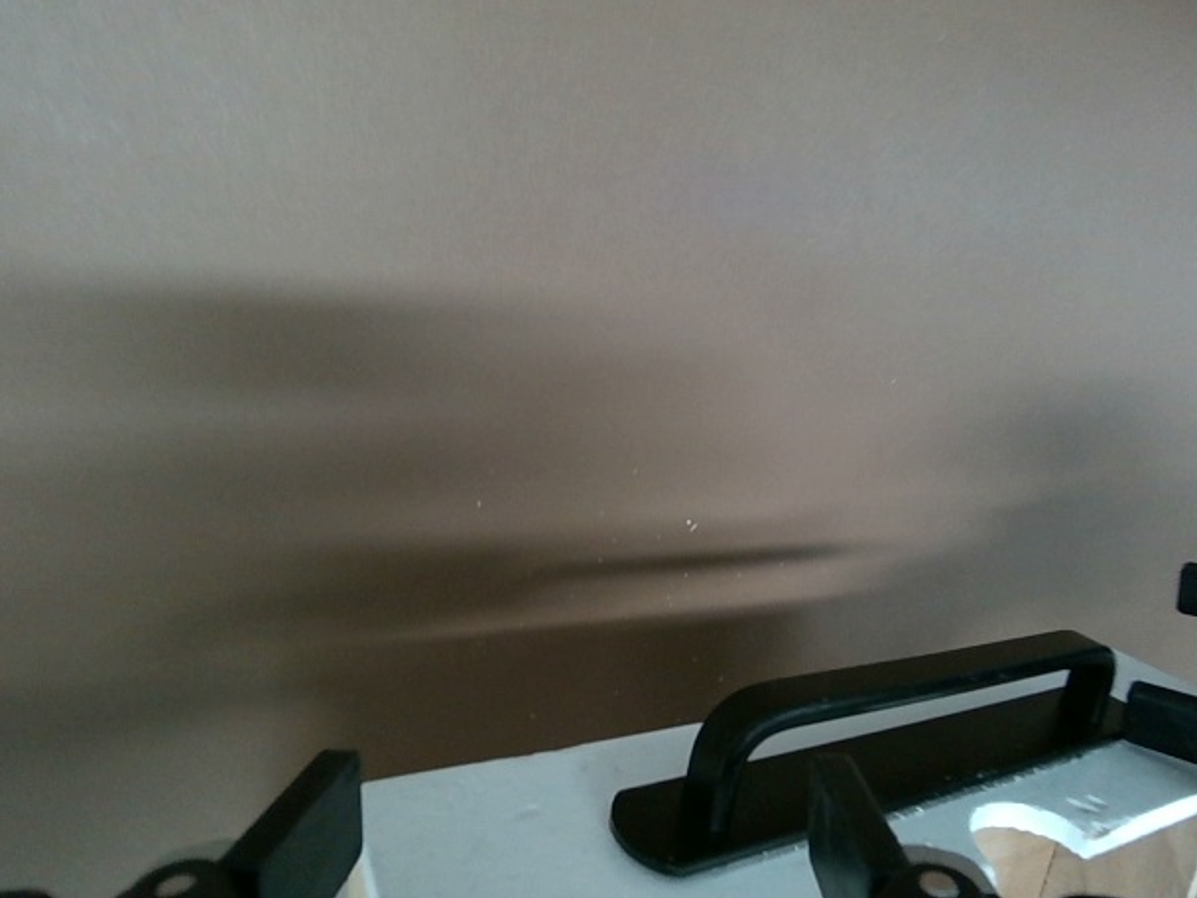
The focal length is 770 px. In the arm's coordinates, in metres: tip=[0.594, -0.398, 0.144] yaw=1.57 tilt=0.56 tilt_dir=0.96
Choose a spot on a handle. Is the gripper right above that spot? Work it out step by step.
Handle: at (762, 709)
Going straight down, the gripper lands at: (419, 504)
Offset right in the picture: about 0.055 m
Offset up in the picture: about -0.013 m
Picture right, in the arm's axes = (cos(yaw), sin(yaw)) = (cos(1.57), sin(1.57)) = (0.001, 1.000)
Picture up, in the arm's axes = (-sin(yaw), cos(yaw)) = (-1.000, 0.001)
Move = offset right * picture right + offset up * picture up = 0.055 * (0.001, 1.000) + (-0.013) * (-1.000, 0.001) = (0.013, 0.055) m
Goal = tip + move = (0.594, -0.398) + (0.013, 0.055) = (0.607, -0.343) m
Length of the move = sqrt(0.013^2 + 0.055^2) = 0.057 m
Lined up (within 0.02 m)? 0.057 >= 0.02, so no
